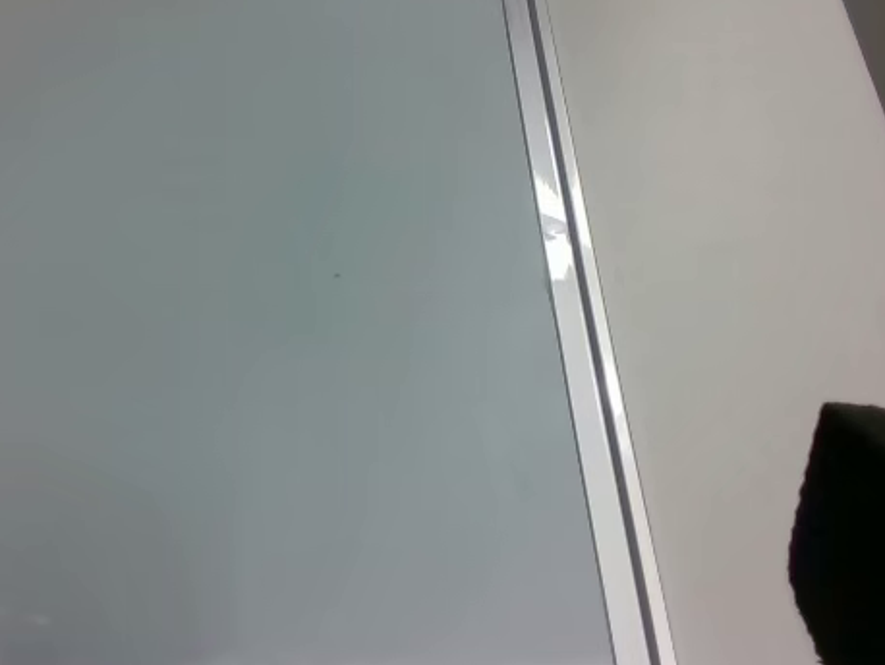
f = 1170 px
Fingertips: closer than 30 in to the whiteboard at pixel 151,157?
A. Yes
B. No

A

